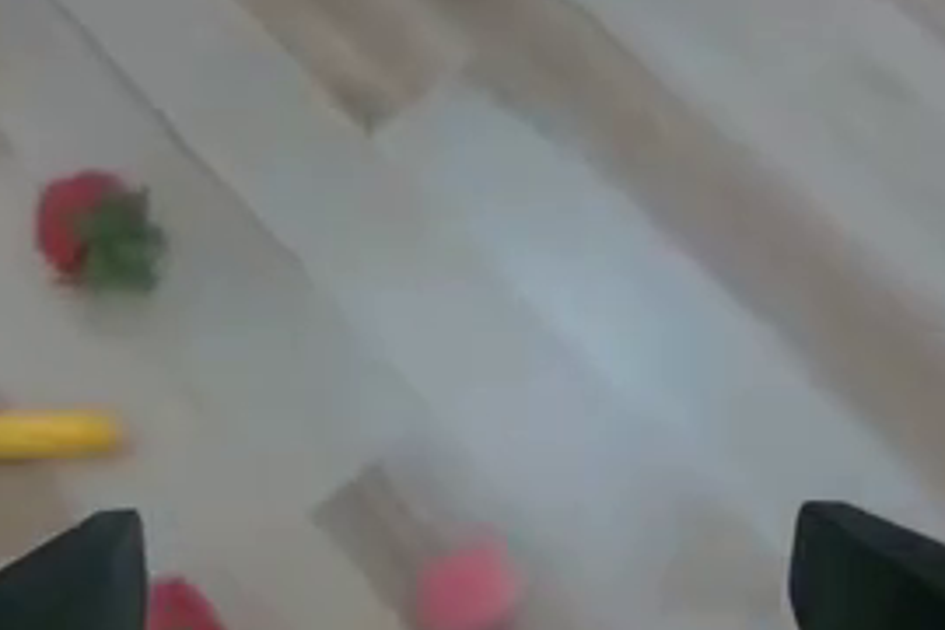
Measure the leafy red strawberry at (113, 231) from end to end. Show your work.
True span ≈ 3.5 cm
Edges: (36, 231), (159, 231)
Apparent span = 159 - 36 = 123 px
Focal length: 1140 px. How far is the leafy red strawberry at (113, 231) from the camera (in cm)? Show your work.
Distance = focal length · true span / apparent span = 1140 · 3.5 / 123 = 32.4 cm
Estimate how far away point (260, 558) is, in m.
0.32
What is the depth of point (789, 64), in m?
0.35
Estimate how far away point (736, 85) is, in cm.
35.1
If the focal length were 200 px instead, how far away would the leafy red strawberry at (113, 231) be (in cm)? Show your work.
Distance = focal length · true span / apparent span = 200 · 3.5 / 123 = 5.7 cm
